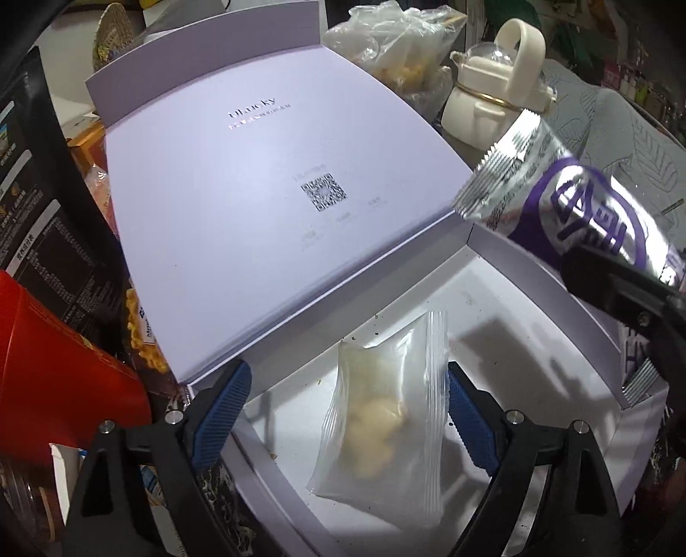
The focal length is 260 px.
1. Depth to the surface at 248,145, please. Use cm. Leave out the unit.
13.1
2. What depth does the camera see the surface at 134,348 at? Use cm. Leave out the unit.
14.8
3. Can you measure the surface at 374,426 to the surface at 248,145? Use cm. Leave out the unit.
17.4
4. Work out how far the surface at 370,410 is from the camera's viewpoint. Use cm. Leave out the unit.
13.0
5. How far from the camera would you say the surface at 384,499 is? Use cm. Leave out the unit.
10.8
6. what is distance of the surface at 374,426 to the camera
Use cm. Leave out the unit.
12.6
